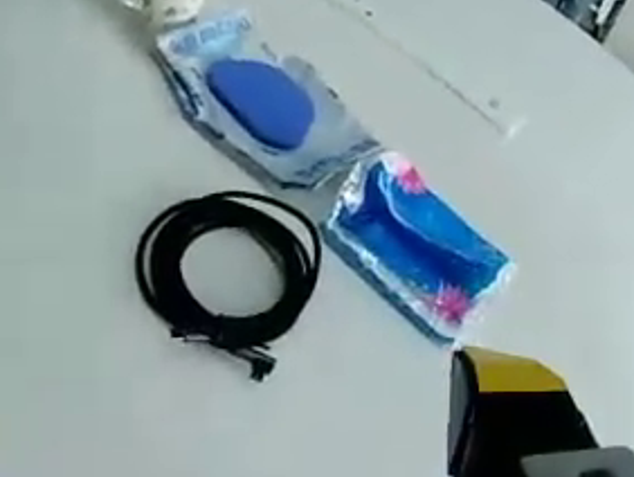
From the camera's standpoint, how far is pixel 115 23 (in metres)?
0.41

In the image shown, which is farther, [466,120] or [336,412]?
[466,120]

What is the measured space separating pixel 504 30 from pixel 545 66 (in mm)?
94

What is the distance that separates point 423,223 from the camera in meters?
0.37

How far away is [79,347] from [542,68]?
28.26 inches

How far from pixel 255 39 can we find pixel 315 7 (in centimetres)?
15.5

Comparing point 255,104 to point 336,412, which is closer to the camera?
point 336,412

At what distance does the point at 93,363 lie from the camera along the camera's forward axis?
241 millimetres

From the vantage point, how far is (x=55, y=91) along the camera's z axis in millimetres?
339

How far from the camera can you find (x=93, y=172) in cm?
31.0

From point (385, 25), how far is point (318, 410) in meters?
0.48

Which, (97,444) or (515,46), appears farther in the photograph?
(515,46)

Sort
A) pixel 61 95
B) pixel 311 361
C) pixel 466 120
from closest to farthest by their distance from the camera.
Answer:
1. pixel 311 361
2. pixel 61 95
3. pixel 466 120

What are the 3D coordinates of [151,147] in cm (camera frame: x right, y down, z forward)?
(-12.5, -6.8, 34.0)

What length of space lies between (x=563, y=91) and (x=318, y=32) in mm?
403

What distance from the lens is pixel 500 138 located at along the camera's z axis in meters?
0.49

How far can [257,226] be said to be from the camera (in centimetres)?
32.1

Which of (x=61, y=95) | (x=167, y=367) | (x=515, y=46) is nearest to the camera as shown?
(x=167, y=367)

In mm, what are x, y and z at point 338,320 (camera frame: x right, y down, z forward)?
(15, 54, 311)

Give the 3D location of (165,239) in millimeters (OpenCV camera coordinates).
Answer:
(-96, 2, 294)

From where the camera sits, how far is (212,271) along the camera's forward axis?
30.0 cm

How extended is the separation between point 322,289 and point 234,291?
60mm

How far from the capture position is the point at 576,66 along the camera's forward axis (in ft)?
2.37
